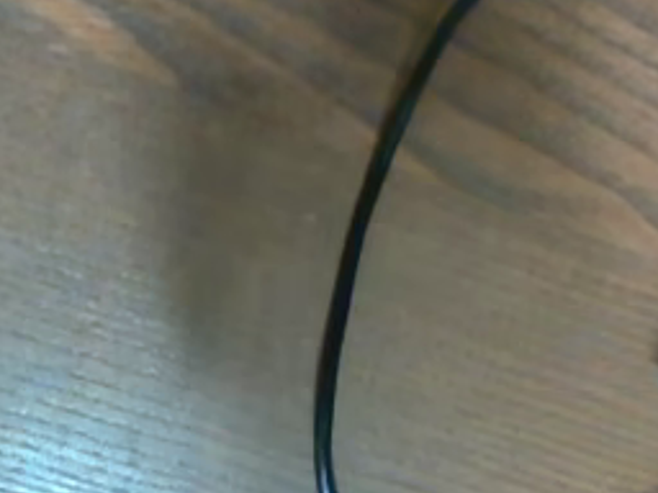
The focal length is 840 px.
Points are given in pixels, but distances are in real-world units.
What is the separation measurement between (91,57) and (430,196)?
0.316 feet

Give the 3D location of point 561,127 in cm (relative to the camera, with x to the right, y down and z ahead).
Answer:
(6.7, -3.4, 23.9)

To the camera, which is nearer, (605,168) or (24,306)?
(24,306)

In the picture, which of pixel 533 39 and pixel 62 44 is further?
pixel 533 39

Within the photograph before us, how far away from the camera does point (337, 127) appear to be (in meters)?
0.228

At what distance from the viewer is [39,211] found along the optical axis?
214 mm

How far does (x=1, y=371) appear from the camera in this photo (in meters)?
0.210

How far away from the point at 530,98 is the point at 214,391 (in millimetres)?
120

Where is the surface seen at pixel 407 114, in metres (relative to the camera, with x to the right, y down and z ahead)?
(0.022, -0.036, 0.230)

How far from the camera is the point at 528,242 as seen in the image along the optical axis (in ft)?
0.771

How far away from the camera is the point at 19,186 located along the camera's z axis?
8.39 inches

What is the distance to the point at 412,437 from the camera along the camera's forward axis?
0.227 m

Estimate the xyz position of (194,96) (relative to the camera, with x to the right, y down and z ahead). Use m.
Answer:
(-0.035, -0.039, 0.221)

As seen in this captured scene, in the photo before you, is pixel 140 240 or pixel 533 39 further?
pixel 533 39

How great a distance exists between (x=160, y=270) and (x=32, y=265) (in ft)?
0.104

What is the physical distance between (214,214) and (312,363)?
1.85 inches

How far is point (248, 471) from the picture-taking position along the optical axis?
219mm

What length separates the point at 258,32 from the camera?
0.225 meters

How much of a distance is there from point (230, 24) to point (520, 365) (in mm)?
123

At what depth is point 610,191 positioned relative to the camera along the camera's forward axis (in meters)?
0.240

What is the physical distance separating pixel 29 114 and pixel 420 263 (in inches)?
4.27
